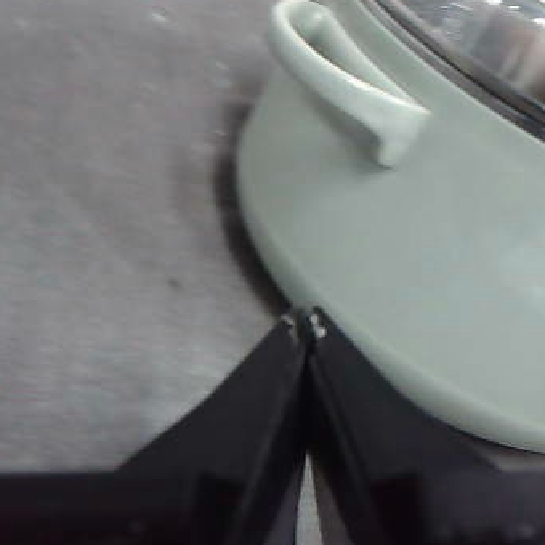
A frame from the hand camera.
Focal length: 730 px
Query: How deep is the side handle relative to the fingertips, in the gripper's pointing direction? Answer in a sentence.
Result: Counting only the direction the gripper points, the side handle is ahead of the jaw tips by 117 millimeters.
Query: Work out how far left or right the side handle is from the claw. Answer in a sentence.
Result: To be in line with the side handle, the fingertips should slide 4 millimeters right.
